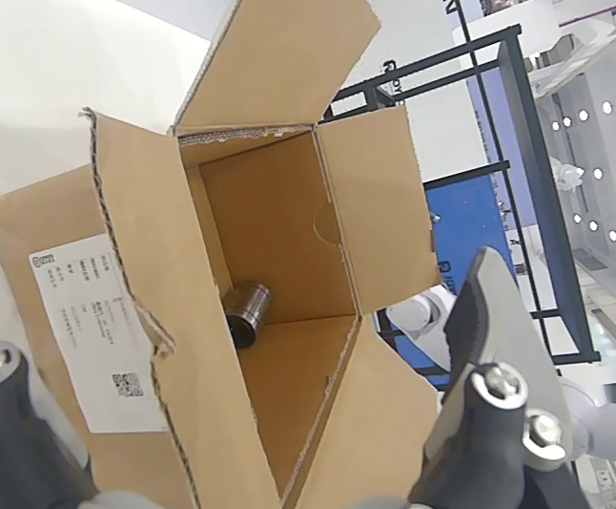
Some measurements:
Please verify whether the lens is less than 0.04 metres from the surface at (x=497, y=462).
No.
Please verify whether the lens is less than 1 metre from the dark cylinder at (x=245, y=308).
Yes.
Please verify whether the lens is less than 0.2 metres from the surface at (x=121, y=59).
No.
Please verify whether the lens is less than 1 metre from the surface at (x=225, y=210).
Yes.
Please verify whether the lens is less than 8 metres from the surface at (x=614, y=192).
Yes.
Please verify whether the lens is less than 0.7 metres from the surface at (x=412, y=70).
No.
